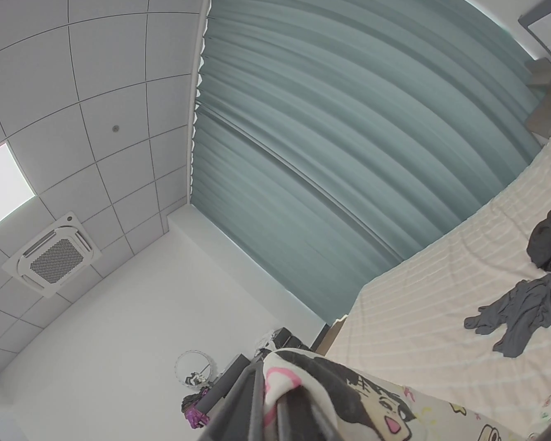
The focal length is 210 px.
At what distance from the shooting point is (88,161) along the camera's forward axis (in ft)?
5.012

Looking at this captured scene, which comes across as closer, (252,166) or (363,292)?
(363,292)

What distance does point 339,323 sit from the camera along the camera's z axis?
8.576 ft

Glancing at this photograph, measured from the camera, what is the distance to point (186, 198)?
3302mm

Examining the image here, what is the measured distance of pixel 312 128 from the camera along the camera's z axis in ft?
5.321

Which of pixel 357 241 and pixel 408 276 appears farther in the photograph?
pixel 357 241

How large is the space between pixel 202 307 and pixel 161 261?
3.145 feet

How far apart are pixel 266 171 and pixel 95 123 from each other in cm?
162.6

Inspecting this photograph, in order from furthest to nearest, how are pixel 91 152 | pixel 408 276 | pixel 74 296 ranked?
pixel 74 296, pixel 91 152, pixel 408 276

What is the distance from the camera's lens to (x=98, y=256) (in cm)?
222.5

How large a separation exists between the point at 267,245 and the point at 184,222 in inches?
55.23

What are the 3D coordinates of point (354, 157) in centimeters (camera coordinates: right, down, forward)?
(58.5, -47.7, 153.8)

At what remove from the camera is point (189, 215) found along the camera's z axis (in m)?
3.253

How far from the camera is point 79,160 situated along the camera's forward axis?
143.5cm

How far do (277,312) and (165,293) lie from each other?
1639 millimetres

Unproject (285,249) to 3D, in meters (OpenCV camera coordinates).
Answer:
(0.121, 0.347, 2.553)

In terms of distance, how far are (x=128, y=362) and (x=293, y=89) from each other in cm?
352.1

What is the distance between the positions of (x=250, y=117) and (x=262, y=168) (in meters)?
0.506

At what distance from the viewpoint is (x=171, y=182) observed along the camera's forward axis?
276.6 cm

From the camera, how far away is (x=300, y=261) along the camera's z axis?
8.223ft

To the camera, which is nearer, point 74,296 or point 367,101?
point 367,101

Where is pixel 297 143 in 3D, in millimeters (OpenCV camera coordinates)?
(184, -645, 1768)

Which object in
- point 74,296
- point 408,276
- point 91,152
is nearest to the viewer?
point 408,276
